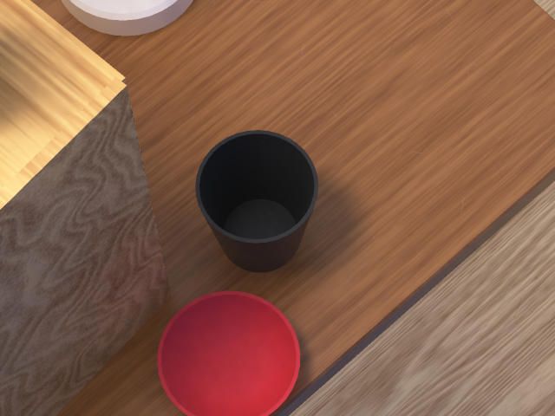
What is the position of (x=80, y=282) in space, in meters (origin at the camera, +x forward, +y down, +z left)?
(1.290, 0.051, 0.134)

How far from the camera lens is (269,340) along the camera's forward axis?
57.01 inches

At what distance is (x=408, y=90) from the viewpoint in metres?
1.537

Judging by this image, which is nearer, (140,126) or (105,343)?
(105,343)

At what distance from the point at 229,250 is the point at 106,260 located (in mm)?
159

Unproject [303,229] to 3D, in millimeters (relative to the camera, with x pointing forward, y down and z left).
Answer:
(1414, 16, -19)

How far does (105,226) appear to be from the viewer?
4.126 ft

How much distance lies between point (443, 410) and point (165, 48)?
99.0cm

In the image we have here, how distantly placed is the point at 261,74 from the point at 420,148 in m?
0.144

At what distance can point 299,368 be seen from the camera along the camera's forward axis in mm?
1447

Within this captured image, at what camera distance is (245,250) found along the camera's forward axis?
1.408 m

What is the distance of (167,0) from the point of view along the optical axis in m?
1.534

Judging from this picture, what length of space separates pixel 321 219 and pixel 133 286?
0.184m

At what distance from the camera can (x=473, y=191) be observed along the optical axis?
59.11 inches

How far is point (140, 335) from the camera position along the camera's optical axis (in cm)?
146.0

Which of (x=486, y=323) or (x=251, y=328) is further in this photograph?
(x=486, y=323)

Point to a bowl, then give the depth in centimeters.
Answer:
(228, 356), 144.8 centimeters

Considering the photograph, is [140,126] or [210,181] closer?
[210,181]
